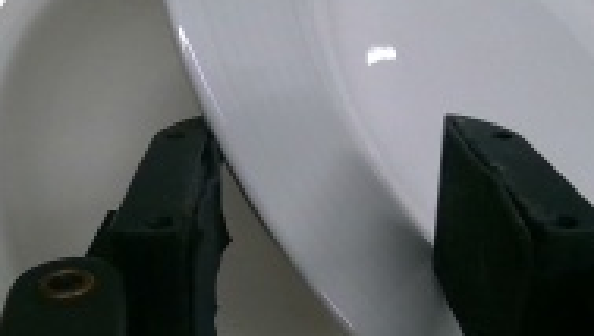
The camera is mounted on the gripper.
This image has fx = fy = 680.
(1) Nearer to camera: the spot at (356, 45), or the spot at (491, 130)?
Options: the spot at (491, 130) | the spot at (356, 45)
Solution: the spot at (491, 130)
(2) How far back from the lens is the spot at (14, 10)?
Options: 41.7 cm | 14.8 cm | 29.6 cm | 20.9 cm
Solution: 14.8 cm
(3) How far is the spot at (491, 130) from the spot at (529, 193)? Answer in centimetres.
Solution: 1.8 cm
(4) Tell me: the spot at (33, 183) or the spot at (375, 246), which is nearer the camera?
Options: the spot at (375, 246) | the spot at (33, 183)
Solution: the spot at (375, 246)
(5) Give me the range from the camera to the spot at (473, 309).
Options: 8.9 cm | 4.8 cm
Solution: 8.9 cm
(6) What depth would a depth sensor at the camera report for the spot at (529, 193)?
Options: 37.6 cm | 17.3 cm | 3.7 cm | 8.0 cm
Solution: 8.0 cm
